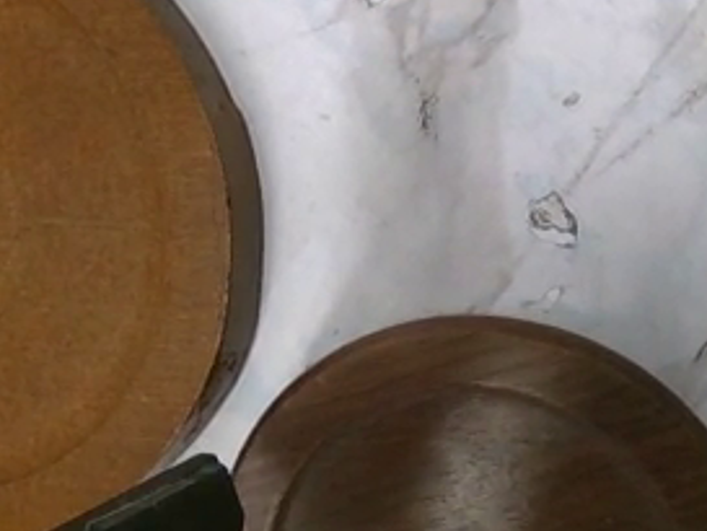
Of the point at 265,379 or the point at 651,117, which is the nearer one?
the point at 651,117

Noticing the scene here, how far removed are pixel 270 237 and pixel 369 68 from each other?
31 millimetres

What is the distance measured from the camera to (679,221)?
14.7 centimetres

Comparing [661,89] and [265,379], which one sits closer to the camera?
[661,89]

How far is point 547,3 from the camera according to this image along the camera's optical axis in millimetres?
151

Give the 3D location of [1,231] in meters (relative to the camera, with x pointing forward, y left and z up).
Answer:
(0.180, 0.057, 0.005)

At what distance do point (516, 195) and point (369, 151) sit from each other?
24mm

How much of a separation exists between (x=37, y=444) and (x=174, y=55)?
0.225 ft

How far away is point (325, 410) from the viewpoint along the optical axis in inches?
6.41

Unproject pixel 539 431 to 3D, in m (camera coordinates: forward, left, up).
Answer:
(0.152, -0.028, -0.025)

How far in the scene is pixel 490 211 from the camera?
0.16m

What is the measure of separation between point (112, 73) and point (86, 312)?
3.8cm

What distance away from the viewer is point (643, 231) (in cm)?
14.9

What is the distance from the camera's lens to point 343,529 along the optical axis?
6.49 inches

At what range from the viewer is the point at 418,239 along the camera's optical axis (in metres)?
0.16

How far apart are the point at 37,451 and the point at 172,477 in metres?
0.05

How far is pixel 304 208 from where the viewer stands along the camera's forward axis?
16.7 cm

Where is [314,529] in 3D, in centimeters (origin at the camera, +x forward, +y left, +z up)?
(16.6, 0.6, -4.3)

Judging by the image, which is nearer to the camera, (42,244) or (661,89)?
(661,89)

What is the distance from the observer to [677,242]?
148mm
